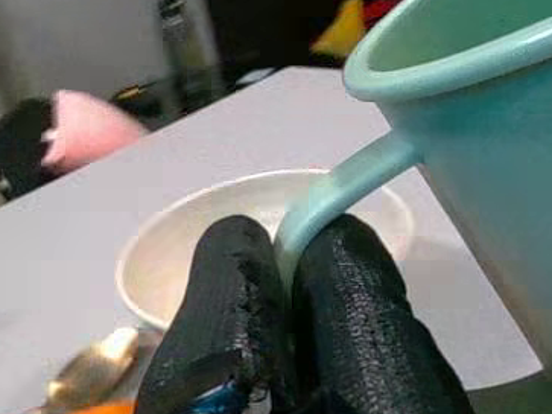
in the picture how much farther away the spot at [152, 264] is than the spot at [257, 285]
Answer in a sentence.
The distance from the camera to the spot at [152, 264] exceeds that to the spot at [257, 285] by 30.1cm.
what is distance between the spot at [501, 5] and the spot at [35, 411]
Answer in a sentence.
The 3D distance between the spot at [501, 5] and the spot at [35, 411] comes to 33.0cm.
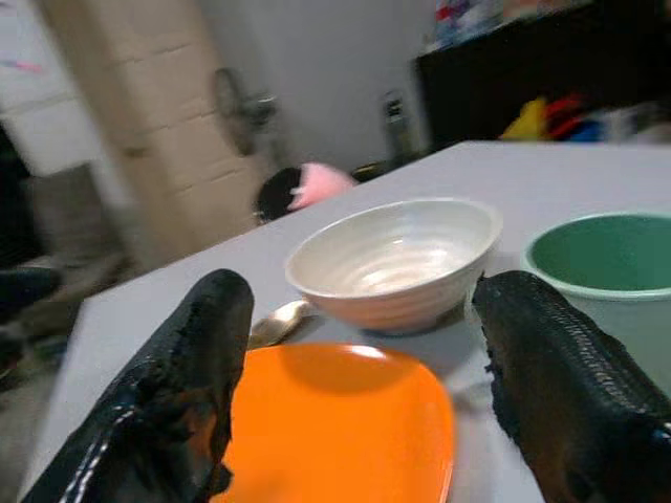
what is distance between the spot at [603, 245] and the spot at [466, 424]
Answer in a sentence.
The 3D distance between the spot at [603, 245] and the spot at [466, 424] comes to 12.2cm.
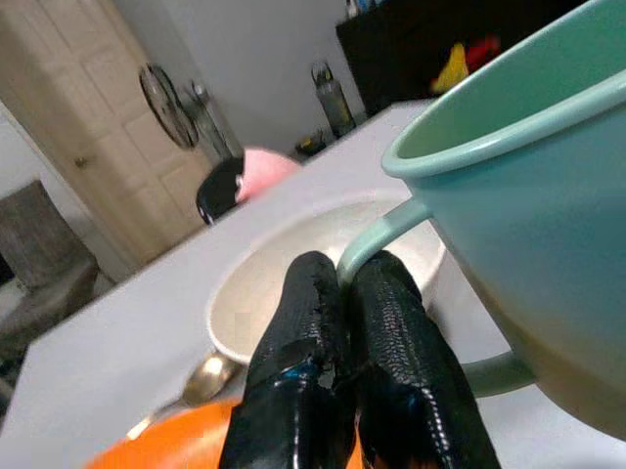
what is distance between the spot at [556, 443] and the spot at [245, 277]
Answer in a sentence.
The 3D distance between the spot at [556, 443] and the spot at [245, 277] comes to 21.7cm.
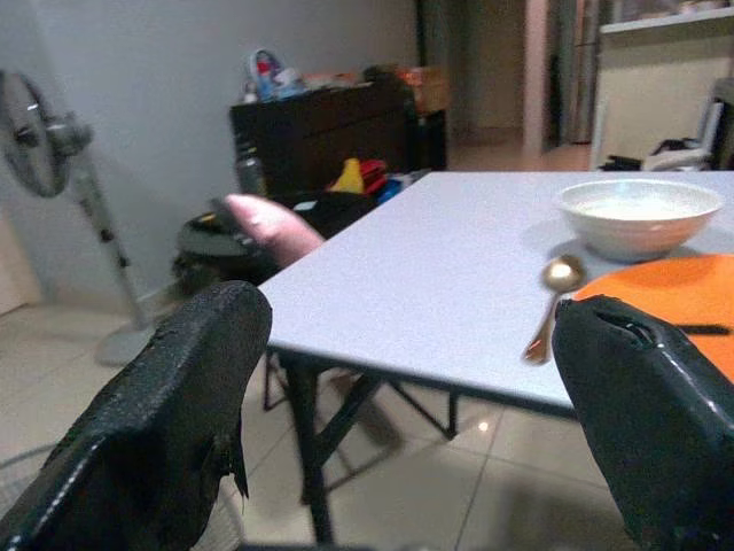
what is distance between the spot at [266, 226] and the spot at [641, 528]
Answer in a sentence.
The 3D distance between the spot at [266, 226] and the spot at [641, 528] comes to 93.1cm.
